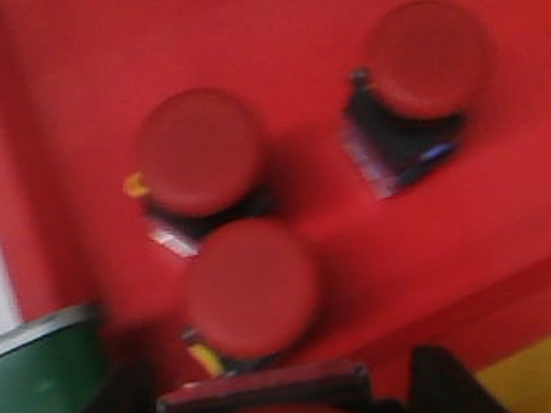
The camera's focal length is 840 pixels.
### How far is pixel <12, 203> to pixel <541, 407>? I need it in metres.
0.194 m.

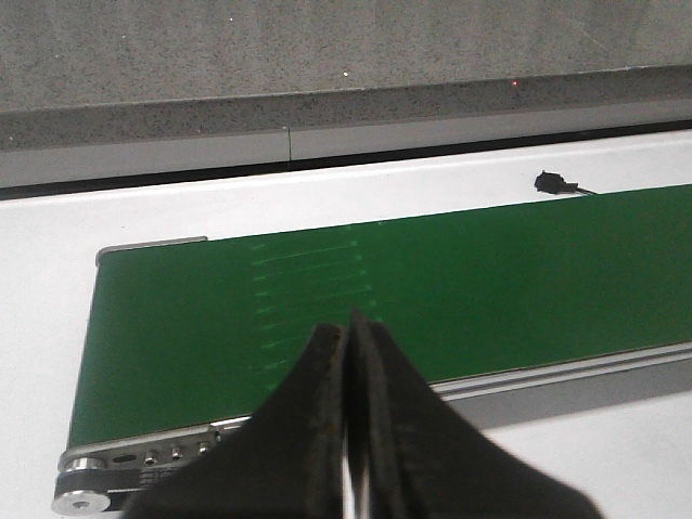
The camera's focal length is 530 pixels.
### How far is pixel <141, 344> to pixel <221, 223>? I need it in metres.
0.200 m.

